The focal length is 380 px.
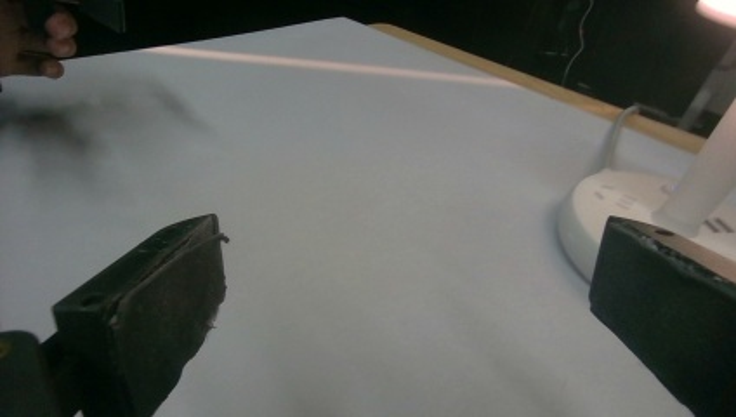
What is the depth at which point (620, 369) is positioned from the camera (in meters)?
0.185

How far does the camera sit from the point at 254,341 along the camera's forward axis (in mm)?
189

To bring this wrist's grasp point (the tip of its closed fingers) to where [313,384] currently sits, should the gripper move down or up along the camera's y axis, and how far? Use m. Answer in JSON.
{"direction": "down", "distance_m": 0.073}

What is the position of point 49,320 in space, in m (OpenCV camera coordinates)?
(-0.162, 0.057, 0.192)

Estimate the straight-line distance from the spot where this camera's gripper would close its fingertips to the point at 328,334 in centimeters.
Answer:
10.3

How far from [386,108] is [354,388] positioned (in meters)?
0.288

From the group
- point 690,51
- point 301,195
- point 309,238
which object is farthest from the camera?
point 690,51

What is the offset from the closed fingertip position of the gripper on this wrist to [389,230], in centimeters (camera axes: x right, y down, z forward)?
(0.7, 0.6, 14.1)

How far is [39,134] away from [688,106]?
187.8 centimetres

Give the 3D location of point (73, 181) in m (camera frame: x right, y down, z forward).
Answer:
(-0.217, -0.021, 0.277)

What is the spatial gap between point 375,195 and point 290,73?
244 mm

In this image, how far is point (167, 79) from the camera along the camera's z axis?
422 mm

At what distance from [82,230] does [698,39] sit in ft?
6.136

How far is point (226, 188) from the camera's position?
279mm

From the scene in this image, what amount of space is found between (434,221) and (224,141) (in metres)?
0.195

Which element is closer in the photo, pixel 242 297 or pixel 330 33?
pixel 242 297

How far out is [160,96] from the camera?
387mm

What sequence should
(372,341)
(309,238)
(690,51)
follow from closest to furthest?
(372,341)
(309,238)
(690,51)

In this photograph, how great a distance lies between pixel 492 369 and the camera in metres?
0.183

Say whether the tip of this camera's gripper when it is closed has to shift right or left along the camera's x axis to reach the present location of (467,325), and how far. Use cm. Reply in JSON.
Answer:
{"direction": "right", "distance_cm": 4.5}

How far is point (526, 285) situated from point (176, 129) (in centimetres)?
31.4

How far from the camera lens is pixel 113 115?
353 millimetres

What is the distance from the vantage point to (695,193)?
20.3cm

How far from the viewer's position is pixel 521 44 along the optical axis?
1.575 meters

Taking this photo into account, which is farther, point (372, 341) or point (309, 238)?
point (309, 238)

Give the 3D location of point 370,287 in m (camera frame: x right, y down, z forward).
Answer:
(0.002, 0.045, 0.217)

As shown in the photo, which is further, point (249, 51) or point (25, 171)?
point (249, 51)
